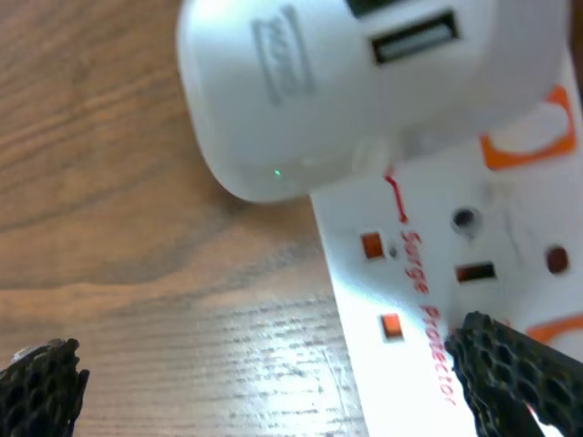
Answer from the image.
pre-approach fingertip alignment for the power strip near (467,234) - Right by 5.3 cm and up by 2.7 cm
offset to the white adapter near (337,85), gripper frame - Right by 1.5 cm, up by 6.3 cm and forward by 0.0 cm
lens-to-power strip near (467,234) distance - 9.6 cm
